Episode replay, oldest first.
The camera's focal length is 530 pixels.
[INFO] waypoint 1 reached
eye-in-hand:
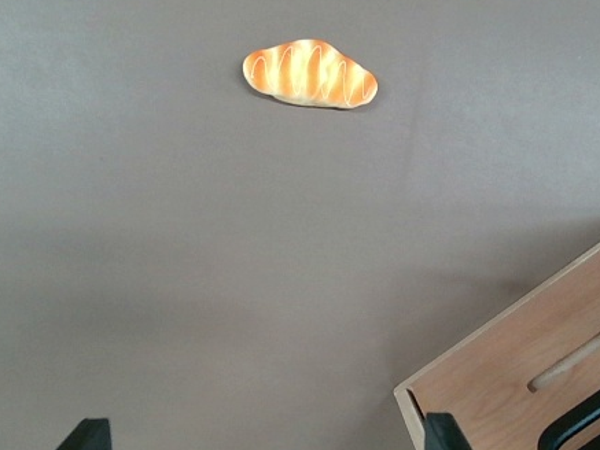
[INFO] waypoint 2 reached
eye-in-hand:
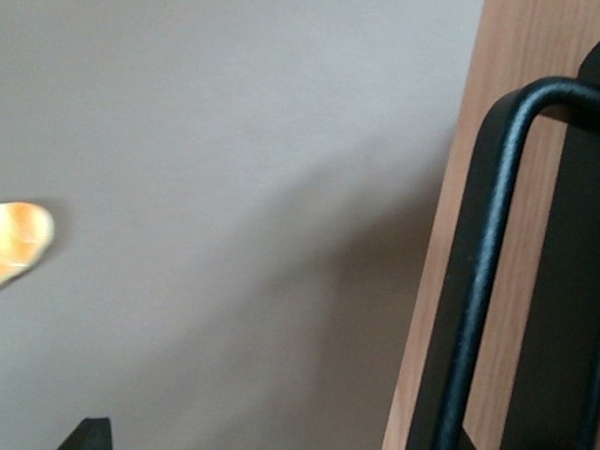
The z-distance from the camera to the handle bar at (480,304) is 11.5cm.
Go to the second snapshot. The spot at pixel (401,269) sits 38.3cm from the camera.
